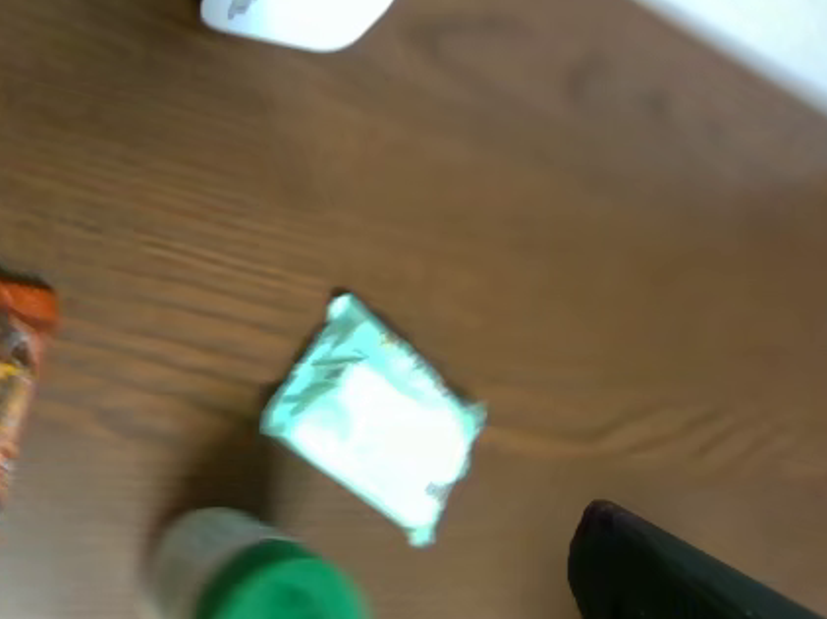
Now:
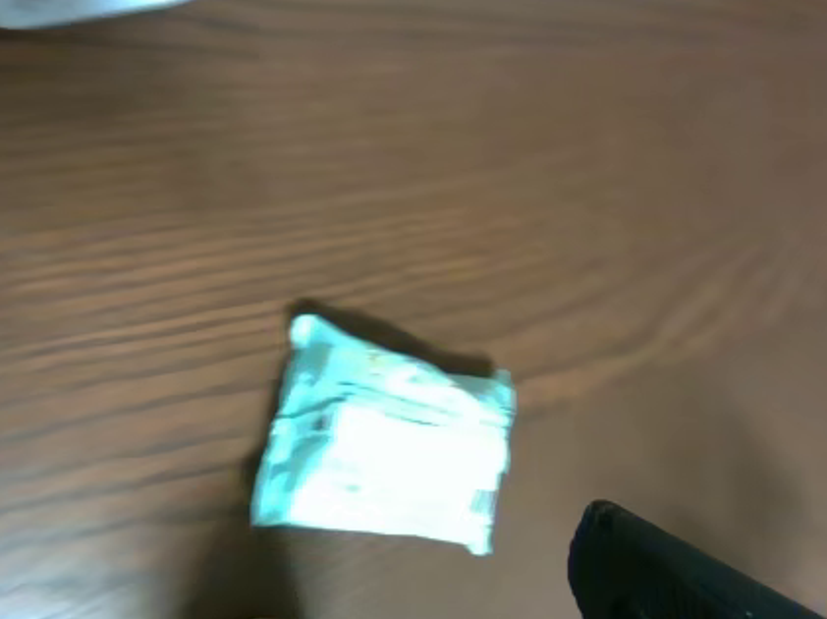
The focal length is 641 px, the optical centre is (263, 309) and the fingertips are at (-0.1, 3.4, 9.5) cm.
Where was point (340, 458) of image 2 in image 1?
[342, 404]
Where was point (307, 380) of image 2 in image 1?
[332, 341]
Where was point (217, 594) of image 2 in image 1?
[212, 479]
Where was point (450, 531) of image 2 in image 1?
[405, 504]
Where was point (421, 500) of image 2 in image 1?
[390, 466]
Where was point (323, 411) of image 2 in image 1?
[337, 365]
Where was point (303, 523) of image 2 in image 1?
[297, 447]
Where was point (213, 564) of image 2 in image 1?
[217, 454]
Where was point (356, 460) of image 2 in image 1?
[353, 411]
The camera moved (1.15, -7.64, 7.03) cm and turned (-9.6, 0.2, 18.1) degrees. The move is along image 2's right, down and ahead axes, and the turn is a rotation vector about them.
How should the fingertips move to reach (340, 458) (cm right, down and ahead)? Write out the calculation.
Match in image 1: (342, 404)
Lens distortion: small
With the camera's turn undone = (342, 404) rotated by (9.6, -0.2, -18.1) degrees = (348, 269)
Shift in y = 269 - 458 = -189 px
Pixels from centre = 269 - 309 = -40 px
Depth = (focal length * move down - pixels from centre * move ahead) / shift = (641 * (-7.64) - (-40) * 7.03) / (-189) = (-4897.24 - (-281.2)) / (-189) = -4616.04 / (-189) = 24.4 cm
Right of the camera = (x - centre x) * depth / focal length = (340 - 263) * 24.4 / 641 = 2.9 cm
Down from the camera = (y - centre y) * depth / focal length = (458 - 309) * 24.4 / 641 = 5.7 cm
From the fingertips = (right, down, depth) - fingertips = (2.9, 5.7, 24.4) - (-0.1, 3.4, 9.5) = (3.0, 2.3, 14.9) cm
Would closing now pinch that exact spot? no
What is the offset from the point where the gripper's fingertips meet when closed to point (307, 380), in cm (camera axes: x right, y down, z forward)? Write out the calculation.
Match in image 1: (332, 341)
Lens distortion: small
With the camera's turn undone = (332, 341) rotated by (9.6, -0.2, -18.1) degrees = (320, 212)
Shift in y = 212 - 380 = -168 px
Pixels from centre = 212 - 309 = -97 px
Depth = (focal length * move down - pixels from centre * move ahead) / shift = (641 * (-7.64) - (-97) * 7.03) / (-168) = (-4897.24 - (-681.91)) / (-168) = -4215.33 / (-168) = 25.1 cm
Right of the camera = (x - centre x) * depth / focal length = (307 - 263) * 25.1 / 641 = 1.7 cm
Down from the camera = (y - centre y) * depth / focal length = (380 - 309) * 25.1 / 641 = 2.8 cm
From the fingertips = (right, down, depth) - fingertips = (1.7, 2.8, 25.1) - (-0.1, 3.4, 9.5) = (1.8, -0.6, 15.6) cm
Would closing now pinch that exact spot? no
